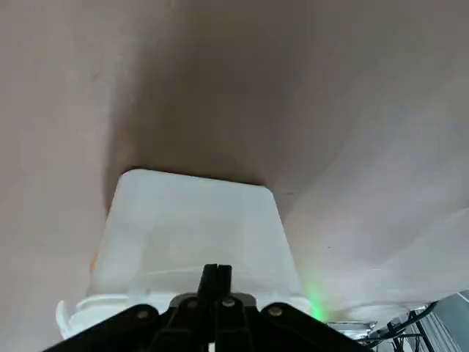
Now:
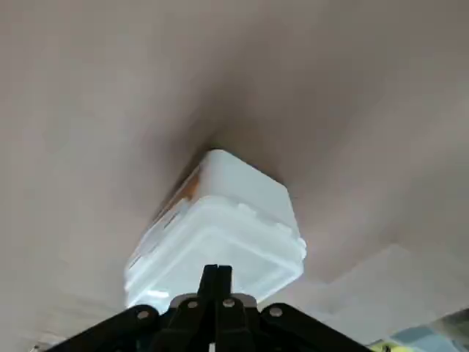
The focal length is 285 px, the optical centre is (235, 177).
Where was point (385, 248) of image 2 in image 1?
[451, 214]
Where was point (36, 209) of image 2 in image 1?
out of view
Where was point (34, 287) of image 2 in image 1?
[47, 334]
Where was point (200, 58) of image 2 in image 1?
out of view
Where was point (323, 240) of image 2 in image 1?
[352, 229]
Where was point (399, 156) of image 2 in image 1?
[456, 85]
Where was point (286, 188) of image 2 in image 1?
[268, 190]
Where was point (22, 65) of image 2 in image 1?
out of view
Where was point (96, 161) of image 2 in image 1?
out of view
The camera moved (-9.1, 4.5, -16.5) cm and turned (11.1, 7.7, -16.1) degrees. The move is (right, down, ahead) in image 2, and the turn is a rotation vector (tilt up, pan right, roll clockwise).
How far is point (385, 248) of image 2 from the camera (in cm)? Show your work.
Match in image 1: (451, 214)
Lens distortion: small
Without the rotation = (451, 214) rotated by (-11.1, -7.7, 16.1) degrees = (382, 319)
Disparity in y = 319 − 248 = 71 px
Pixels from centre = 319 − 177 = 142 px
Depth = (focal length × move down − pixels from centre × move ahead) ÷ disparity = (285 × 4.5 − 142 × (-16.5)) ÷ 71 = (1282.5 − (-2343)) ÷ 71 = 3625.5 ÷ 71 = 51.1 cm
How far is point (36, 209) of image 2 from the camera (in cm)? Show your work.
Match in image 1: out of view, so can't triangulate
Depth ≈ 45.1 cm
